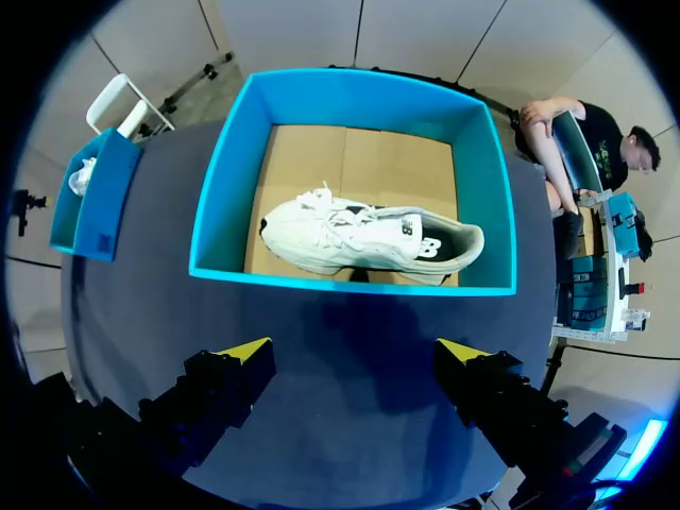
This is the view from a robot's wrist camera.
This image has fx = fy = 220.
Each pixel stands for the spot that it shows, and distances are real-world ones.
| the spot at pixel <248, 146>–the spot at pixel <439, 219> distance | 12 in |
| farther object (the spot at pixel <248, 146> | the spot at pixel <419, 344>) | the spot at pixel <419, 344> |
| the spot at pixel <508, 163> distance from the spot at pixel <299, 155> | 18 in |
